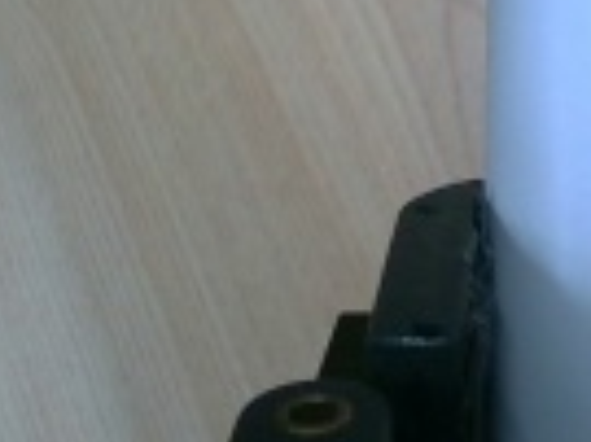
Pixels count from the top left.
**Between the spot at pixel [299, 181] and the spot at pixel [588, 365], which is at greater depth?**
The spot at pixel [299, 181], by depth.

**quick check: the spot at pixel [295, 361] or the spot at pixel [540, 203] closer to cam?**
the spot at pixel [540, 203]

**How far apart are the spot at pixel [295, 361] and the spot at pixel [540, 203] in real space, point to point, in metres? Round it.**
I get 0.09 m.

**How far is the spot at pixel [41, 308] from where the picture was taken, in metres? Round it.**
About 0.19 m.

